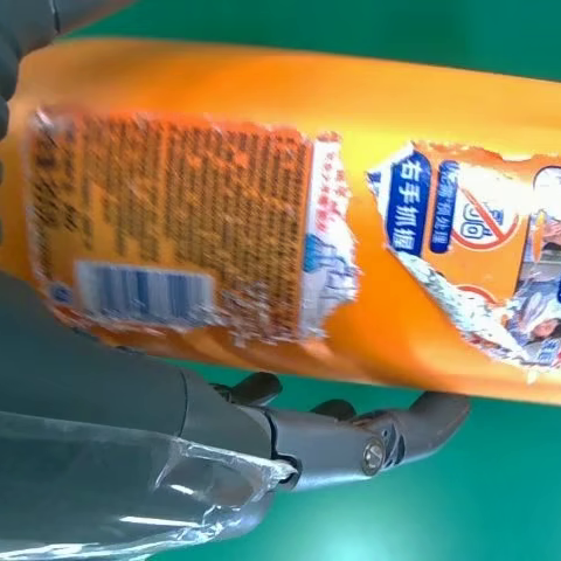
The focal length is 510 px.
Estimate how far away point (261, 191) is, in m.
0.114
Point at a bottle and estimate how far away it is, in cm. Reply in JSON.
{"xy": [313, 215], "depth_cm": 11.5}
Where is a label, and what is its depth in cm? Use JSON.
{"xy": [189, 234], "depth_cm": 11.7}
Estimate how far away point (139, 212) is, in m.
0.116
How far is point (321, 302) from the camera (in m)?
0.122
